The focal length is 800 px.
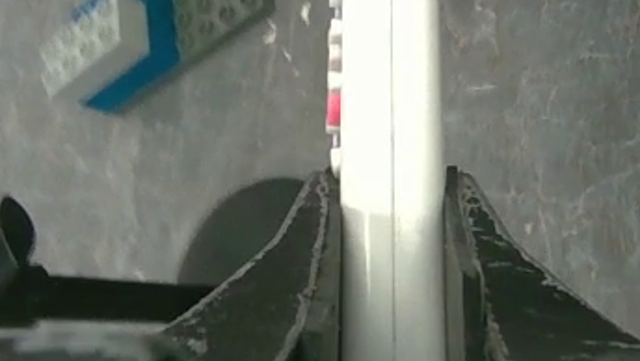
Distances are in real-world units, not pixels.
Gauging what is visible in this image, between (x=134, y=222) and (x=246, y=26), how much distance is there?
4.85 inches

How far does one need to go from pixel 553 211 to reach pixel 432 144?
171 mm

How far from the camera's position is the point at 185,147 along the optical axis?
1.427 feet

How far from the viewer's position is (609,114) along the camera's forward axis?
0.28m

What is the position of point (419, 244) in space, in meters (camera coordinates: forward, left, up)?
(0.121, -0.015, -0.009)

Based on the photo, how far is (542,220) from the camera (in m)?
0.29

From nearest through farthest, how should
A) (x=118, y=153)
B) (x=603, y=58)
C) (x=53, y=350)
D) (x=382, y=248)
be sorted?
1. (x=53, y=350)
2. (x=382, y=248)
3. (x=603, y=58)
4. (x=118, y=153)

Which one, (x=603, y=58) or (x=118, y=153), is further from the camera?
(x=118, y=153)

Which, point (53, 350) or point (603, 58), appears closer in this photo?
point (53, 350)

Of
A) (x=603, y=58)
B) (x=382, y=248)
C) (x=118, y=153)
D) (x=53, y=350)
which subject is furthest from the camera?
(x=118, y=153)

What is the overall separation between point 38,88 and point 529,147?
37.6 cm

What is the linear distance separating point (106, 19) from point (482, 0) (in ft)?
0.67

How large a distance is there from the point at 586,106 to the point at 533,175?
0.03 metres

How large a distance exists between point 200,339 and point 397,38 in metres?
0.07

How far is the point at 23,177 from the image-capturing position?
54.3 cm

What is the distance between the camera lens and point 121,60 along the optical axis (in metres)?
0.43

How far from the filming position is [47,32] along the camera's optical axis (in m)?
0.56

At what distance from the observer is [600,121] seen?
278 mm

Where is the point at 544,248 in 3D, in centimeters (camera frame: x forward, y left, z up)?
(28.5, -8.1, -2.4)

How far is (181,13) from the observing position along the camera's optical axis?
444mm

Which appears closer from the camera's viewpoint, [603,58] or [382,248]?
[382,248]

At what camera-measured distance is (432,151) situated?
0.417ft

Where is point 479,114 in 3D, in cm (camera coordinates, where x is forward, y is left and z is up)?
(31.3, -6.4, 2.6)
